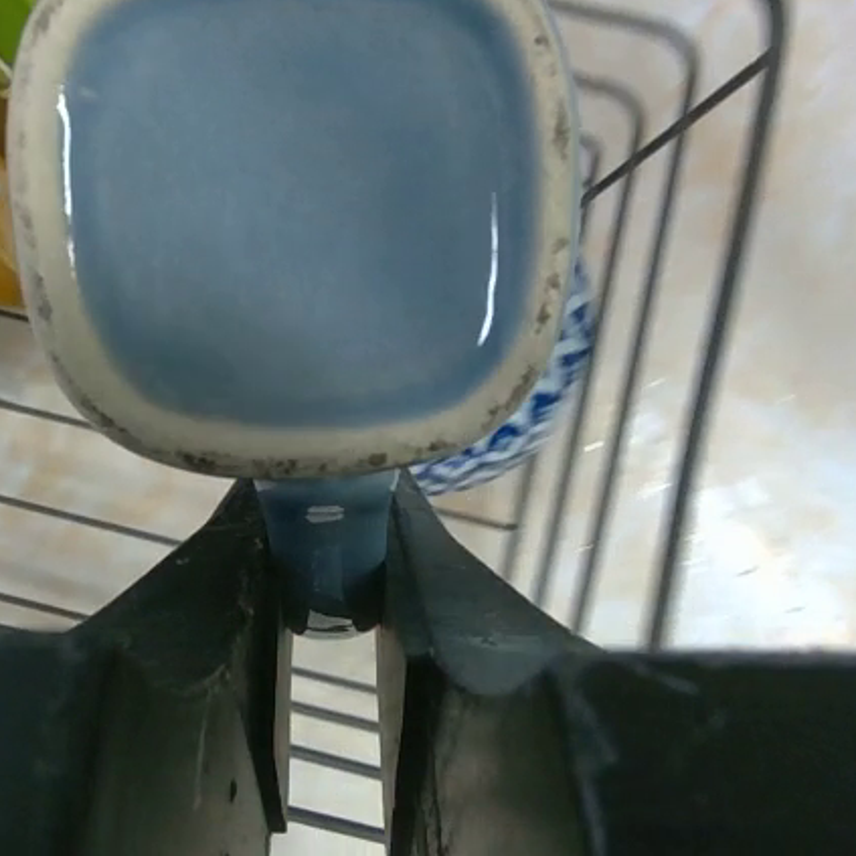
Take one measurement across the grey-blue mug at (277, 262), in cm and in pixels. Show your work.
Actual size ≈ 4.5 cm
Endpoints: (19, 262), (571, 262)
Size in pixels = 571 - 19 = 552 px
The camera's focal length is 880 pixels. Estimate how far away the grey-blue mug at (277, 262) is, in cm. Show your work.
Distance = focal length * actual size / size in pixels = 880 * 4.5 / 552 = 7.2 cm
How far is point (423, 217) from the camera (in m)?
0.069
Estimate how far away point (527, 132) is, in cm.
6.8
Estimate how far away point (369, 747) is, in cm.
30.0
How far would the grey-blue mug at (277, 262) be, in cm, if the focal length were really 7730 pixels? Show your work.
Distance = focal length * actual size / size in pixels = 7730 * 4.5 / 552 = 63.0 cm
